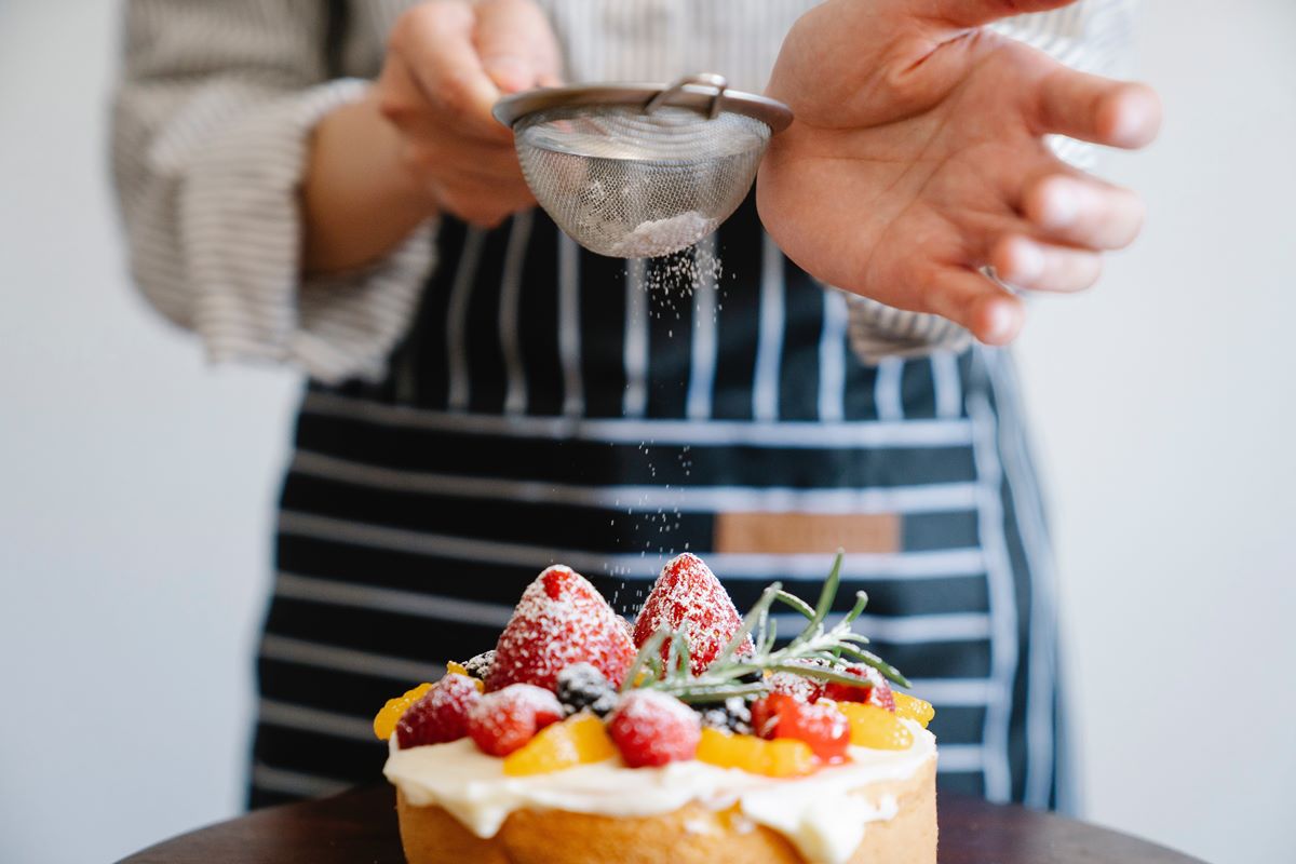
### dist the mango piece @ (562,747) to the striped apron @ (647,480) in inches?
8.6

### depth of the striped apron @ (647,480)
I need it in inches.
28.6

### Jaw opening for the mango piece @ (562,747) in inches?
0.5

### how wide the strawberry @ (559,634) is in inches?
1.5

### I'm curious how wide the rosemary sprig is. I need it in inches.
1.0

### Checking: how far is the metal strainer from my camera right now in inches?
23.3

### Measure how far the rosemary sprig @ (763,630) and the metal strainer @ (640,160) are from each other. I need it in inches.
5.9

